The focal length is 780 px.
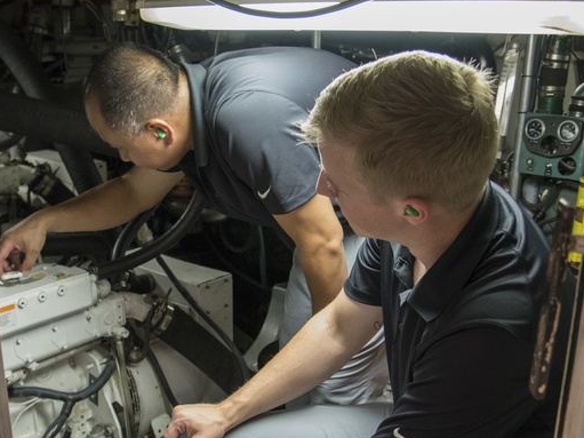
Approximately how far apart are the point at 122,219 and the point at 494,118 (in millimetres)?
1635

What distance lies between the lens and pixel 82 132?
2989mm

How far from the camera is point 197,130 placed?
2506 millimetres

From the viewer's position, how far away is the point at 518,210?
5.33 ft

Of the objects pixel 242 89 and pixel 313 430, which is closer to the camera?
pixel 313 430

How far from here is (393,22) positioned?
1.85 meters

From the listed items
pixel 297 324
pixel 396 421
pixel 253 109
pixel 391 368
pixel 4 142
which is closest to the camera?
pixel 396 421

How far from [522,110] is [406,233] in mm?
977

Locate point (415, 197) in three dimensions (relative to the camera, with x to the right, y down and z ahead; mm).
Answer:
(230, -39, 1490)

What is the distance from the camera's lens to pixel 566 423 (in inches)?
33.2

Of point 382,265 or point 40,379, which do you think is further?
point 40,379

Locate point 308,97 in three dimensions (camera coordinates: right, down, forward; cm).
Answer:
(5, -37, 247)

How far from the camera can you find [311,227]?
7.53 feet

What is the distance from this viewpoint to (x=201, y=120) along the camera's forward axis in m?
2.51

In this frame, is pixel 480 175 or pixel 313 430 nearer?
pixel 480 175

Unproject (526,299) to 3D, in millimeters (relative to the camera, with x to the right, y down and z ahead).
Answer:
(412, 143, 1400)

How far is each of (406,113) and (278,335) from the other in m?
1.83

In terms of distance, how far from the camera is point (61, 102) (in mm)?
3230

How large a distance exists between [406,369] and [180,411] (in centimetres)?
65

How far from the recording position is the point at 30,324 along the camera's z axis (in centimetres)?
245

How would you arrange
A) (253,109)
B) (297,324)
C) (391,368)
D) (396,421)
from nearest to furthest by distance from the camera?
(396,421), (391,368), (253,109), (297,324)

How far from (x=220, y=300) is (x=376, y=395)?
884 mm

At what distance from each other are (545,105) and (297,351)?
41.1 inches
